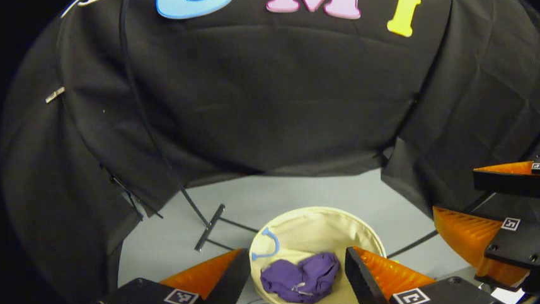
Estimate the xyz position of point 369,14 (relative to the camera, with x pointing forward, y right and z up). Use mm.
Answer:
(495, 329, 569)

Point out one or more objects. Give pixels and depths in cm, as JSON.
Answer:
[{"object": "laundry hamper", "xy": [363, 232], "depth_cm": 48.9}, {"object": "purple clothes", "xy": [299, 276], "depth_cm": 55.2}]

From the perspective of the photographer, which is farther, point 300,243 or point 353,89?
point 353,89

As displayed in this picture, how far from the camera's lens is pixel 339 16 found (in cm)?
48.6

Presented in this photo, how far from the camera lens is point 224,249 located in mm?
867

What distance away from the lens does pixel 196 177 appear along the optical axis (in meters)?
1.040

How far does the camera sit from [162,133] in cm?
77.5

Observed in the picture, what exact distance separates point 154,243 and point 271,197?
79.1 cm

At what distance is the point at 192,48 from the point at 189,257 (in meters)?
1.044

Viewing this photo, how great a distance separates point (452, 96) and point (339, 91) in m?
0.651

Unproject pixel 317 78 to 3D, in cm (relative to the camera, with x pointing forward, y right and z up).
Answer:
(65.6, 16.0, 29.7)

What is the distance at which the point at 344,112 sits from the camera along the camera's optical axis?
2.561ft

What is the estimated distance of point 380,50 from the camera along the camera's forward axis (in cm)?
59.3

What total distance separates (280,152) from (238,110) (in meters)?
0.306

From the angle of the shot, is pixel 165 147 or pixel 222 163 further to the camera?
pixel 222 163

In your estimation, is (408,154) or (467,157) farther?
(408,154)

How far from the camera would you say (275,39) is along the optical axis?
0.536 m

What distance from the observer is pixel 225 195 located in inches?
42.66
